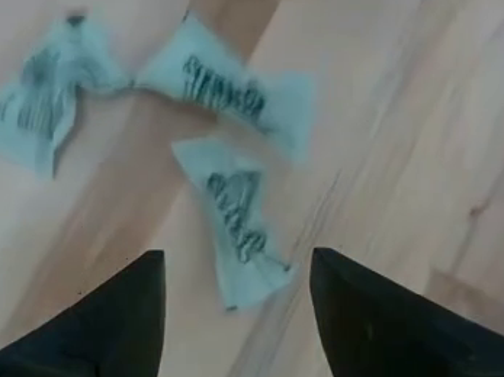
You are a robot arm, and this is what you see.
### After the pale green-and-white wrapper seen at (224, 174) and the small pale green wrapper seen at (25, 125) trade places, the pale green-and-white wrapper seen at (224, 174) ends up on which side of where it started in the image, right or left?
Left.

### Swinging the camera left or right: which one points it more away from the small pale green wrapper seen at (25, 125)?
Right.

